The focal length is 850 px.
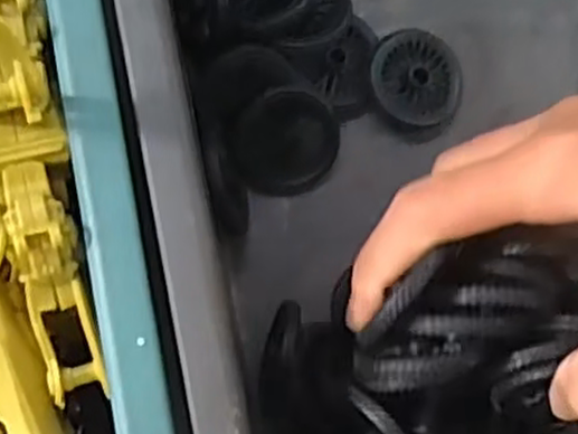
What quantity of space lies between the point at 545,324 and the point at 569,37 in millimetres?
149

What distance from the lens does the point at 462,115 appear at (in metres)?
0.33

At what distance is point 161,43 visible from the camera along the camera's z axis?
22.6 centimetres

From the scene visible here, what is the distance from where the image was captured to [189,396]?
21.4 cm

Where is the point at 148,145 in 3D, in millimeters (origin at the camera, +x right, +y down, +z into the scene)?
(-37, -19, 222)

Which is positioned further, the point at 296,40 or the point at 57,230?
the point at 296,40

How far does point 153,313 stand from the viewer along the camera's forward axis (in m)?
0.21

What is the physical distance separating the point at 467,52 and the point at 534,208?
0.434ft

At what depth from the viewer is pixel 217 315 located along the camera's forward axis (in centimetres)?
21.8

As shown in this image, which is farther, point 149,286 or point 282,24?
point 282,24

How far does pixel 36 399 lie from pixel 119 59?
0.312 ft

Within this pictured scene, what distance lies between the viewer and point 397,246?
0.754 feet

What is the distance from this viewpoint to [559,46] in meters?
0.34

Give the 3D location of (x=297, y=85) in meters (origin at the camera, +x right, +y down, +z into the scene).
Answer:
(0.003, -0.048, 0.310)

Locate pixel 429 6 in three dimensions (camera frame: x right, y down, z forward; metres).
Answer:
(0.055, -0.083, 0.333)

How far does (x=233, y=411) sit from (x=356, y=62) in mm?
161

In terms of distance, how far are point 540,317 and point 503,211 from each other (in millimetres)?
37

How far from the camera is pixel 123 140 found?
0.22 metres

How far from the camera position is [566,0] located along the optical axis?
33.9 centimetres

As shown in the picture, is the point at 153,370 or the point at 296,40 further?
the point at 296,40

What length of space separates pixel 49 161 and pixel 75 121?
0.01 m
